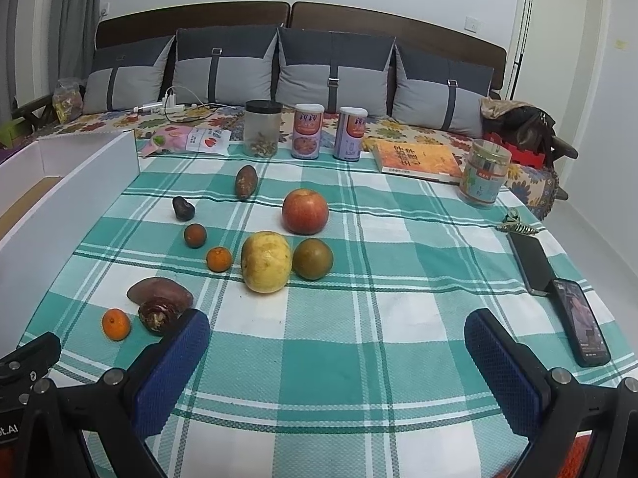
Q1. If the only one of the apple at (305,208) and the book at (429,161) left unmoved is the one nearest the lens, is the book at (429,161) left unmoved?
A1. no

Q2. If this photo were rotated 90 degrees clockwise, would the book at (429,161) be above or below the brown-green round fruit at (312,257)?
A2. below

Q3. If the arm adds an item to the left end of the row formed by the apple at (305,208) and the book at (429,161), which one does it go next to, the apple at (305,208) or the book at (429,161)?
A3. the apple

